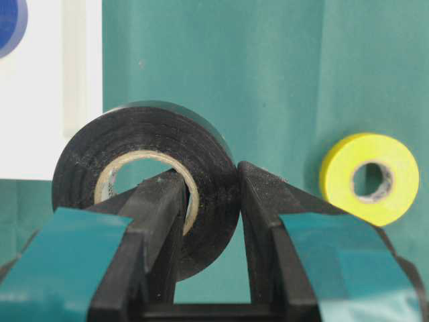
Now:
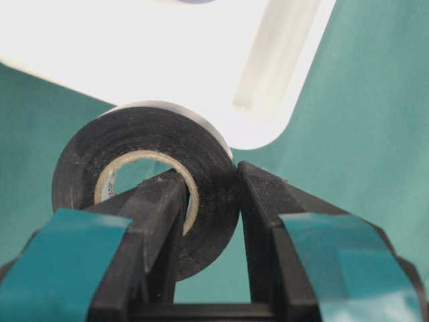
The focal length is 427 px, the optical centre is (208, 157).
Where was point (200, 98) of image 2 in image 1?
[33, 140]
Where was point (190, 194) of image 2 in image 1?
moved
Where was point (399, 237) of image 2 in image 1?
hidden
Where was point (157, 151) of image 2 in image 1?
moved
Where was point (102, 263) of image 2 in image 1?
on the gripper
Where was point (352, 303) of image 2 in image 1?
on the gripper
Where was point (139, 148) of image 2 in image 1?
moved
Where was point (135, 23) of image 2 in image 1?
out of view
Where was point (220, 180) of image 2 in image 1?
moved
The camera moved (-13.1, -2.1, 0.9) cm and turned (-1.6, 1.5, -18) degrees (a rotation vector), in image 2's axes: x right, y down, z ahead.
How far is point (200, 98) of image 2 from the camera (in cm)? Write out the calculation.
Same point in image 1: (33, 140)
Lens distortion: small
Without the rotation = (33, 140) rotated by (1.6, -1.5, 18) degrees = (35, 72)
Parallax in x = 35 - 200 = -165 px
Pixels from centre = 35 - 208 = -173 px
Depth = (focal length * move right - pixels from centre * move ahead) / parallax = (427 * (-13.1) - (-173) * 0.9) / (-165) = (-5593.7 - (-155.7)) / (-165) = -5438 / (-165) = 33.0 cm
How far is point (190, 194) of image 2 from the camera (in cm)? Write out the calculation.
Same point in image 1: it moved, so can't triangulate
Estimated depth ~ 15.0 cm
